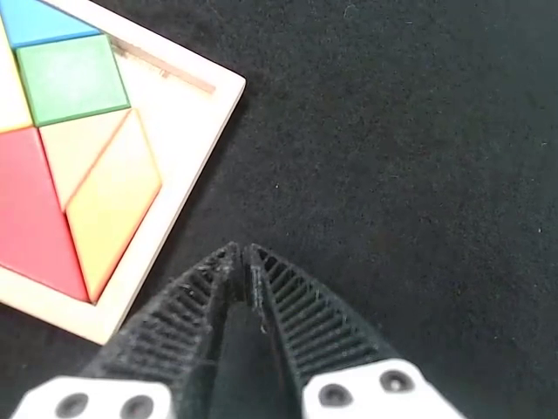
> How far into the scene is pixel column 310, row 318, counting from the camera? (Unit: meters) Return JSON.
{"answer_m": 0.100}
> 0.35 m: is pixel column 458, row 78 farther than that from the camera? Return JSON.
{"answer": false}
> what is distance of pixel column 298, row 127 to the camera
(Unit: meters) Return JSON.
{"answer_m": 0.184}
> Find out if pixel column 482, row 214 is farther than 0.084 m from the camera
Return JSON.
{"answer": true}
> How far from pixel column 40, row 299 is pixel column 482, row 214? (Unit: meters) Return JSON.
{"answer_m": 0.191}
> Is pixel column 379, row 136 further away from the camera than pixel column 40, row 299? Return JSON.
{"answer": true}
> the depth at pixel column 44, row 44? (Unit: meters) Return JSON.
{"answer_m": 0.165}
